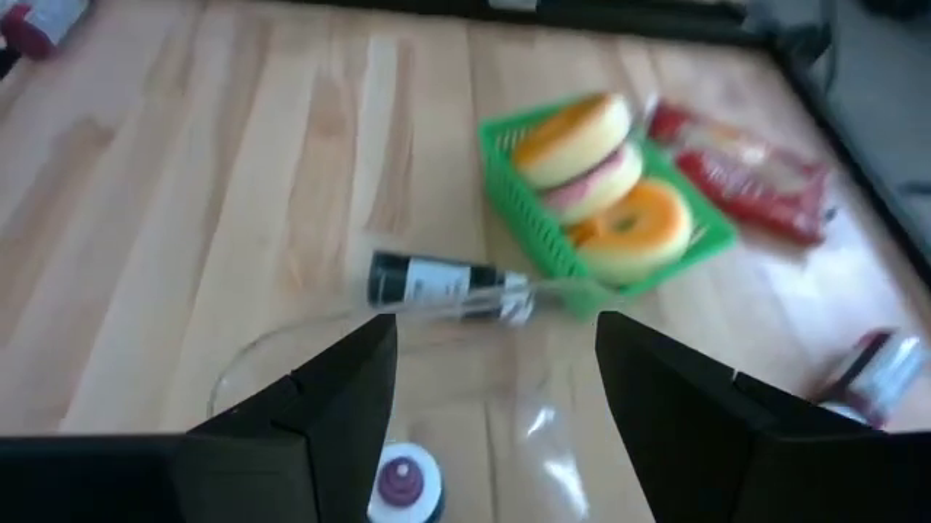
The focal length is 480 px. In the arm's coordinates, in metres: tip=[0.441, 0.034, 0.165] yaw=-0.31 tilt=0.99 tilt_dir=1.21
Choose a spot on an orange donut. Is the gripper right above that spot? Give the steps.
Orange donut: pixel (637, 220)
Where the gripper would land: (456, 485)
Error right in the image ≈ 0.113 m
Error up in the image ≈ 0.153 m
Image right, in the arm's axes = (cos(yaw), sin(yaw)) = (cos(-0.31), sin(-0.31)) = (0.952, -0.305)
Image up, in the arm's axes = (-sin(yaw), cos(yaw)) = (0.305, 0.952)
Move = error right · image right + error up · image up = 0.113 · (0.952, -0.305) + 0.153 · (0.305, 0.952) = (0.154, 0.111) m
Target = tip + move = (0.441, 0.034) + (0.154, 0.111) = (0.595, 0.145) m
Length of the move = √(0.154² + 0.111²) = 0.190 m
Lined up (within 0.02 m)? 0.190 ≥ 0.02, so no
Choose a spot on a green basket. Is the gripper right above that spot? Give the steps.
Green basket: pixel (541, 238)
Where the gripper would land: (456, 485)
Error right in the image ≈ 0.051 m
Error up in the image ≈ 0.142 m
Image right, in the arm's axes = (cos(yaw), sin(yaw)) = (cos(-0.31), sin(-0.31)) = (0.952, -0.305)
Image up, in the arm's axes = (-sin(yaw), cos(yaw)) = (0.305, 0.952)
Move = error right · image right + error up · image up = 0.051 · (0.952, -0.305) + 0.142 · (0.305, 0.952) = (0.092, 0.120) m
Target = tip + move = (0.441, 0.034) + (0.092, 0.120) = (0.533, 0.154) m
Length of the move = √(0.092² + 0.120²) = 0.151 m
Lined up (within 0.02 m)? 0.151 ≥ 0.02, so no
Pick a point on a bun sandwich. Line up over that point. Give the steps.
Bun sandwich: pixel (579, 141)
Where the gripper would land: (456, 485)
Error right in the image ≈ 0.067 m
Error up in the image ≈ 0.180 m
Image right, in the arm's axes = (cos(yaw), sin(yaw)) = (cos(-0.31), sin(-0.31)) = (0.952, -0.305)
Image up, in the arm's axes = (-sin(yaw), cos(yaw)) = (0.305, 0.952)
Move = error right · image right + error up · image up = 0.067 · (0.952, -0.305) + 0.180 · (0.305, 0.952) = (0.119, 0.151) m
Target = tip + move = (0.441, 0.034) + (0.119, 0.151) = (0.560, 0.185) m
Length of the move = √(0.119² + 0.151²) = 0.192 m
Already lined up (within 0.02 m)? 0.192 ≥ 0.02, so no
